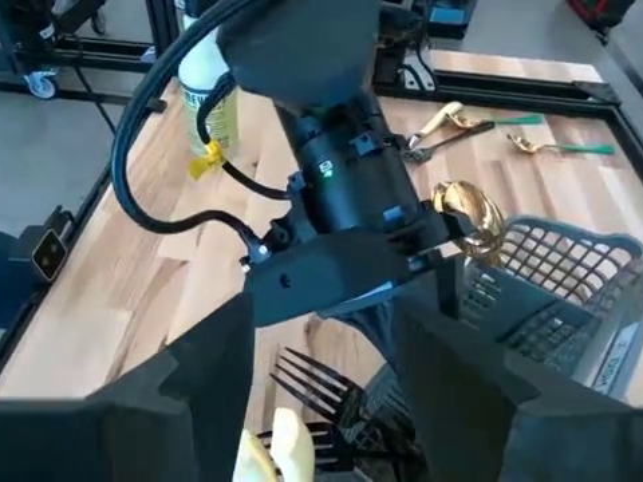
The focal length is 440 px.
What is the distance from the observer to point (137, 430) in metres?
0.039

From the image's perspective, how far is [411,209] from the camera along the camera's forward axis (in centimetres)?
21.0

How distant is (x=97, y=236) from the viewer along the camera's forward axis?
0.482 metres

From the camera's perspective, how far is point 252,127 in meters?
0.637

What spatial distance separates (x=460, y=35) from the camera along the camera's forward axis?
8.158 ft

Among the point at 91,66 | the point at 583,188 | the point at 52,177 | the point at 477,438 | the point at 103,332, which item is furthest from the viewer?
the point at 52,177

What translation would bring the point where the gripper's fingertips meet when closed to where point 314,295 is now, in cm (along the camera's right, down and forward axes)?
(-0.4, 0.3, 5.9)

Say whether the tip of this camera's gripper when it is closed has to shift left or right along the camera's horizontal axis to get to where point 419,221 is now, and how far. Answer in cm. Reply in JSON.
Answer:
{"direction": "right", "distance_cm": 4.5}

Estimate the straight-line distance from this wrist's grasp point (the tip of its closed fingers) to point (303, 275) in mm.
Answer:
61

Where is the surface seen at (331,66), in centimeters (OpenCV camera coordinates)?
(0.4, -7.1, 17.5)

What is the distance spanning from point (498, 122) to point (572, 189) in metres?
0.157

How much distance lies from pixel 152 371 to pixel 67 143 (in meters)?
1.865

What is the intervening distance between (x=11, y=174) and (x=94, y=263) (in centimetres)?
137.3

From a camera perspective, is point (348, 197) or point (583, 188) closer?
point (348, 197)

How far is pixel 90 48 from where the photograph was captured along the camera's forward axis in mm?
727

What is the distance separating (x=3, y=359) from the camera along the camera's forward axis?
14.93 inches

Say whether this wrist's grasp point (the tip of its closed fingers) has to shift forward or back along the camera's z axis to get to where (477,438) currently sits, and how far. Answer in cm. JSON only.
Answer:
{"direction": "back", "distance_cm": 3.9}

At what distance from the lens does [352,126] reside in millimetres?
212

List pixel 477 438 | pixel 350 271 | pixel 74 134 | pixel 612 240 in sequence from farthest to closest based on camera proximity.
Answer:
pixel 74 134, pixel 612 240, pixel 350 271, pixel 477 438

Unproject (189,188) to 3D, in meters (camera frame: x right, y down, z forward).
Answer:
(-0.170, -0.068, 0.545)

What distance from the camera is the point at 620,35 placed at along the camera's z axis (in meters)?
2.685

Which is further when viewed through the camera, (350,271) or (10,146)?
(10,146)

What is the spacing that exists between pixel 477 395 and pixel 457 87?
755 millimetres

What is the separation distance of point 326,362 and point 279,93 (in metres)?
0.294

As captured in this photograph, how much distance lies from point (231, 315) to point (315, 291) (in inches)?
3.26

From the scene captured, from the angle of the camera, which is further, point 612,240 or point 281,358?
point 281,358

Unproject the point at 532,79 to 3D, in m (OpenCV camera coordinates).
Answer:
(0.355, -0.273, 0.760)
